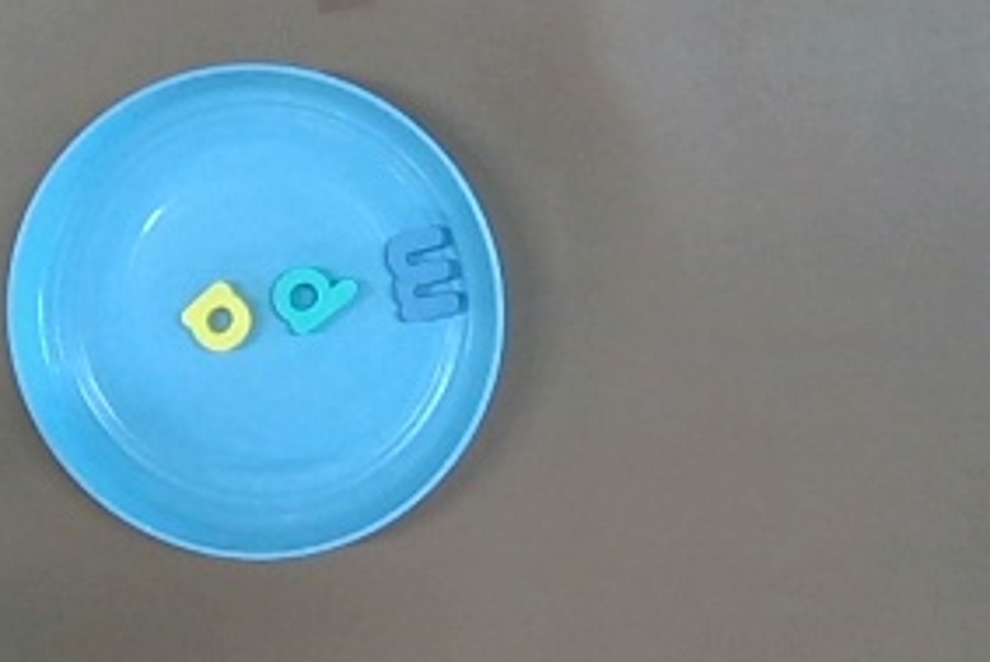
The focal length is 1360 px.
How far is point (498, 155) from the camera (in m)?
0.554
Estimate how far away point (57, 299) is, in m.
0.549
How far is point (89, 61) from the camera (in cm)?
55.5
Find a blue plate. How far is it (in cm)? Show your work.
Location: (120, 443)
Opposite edges: (8, 311), (505, 311)
Size in pixels = 505 - 8 = 497 px
Physical size ≈ 19.8 cm
Depth = focal length × physical size / size in pixels = 1360 × 19.8 / 497 = 54.2 cm
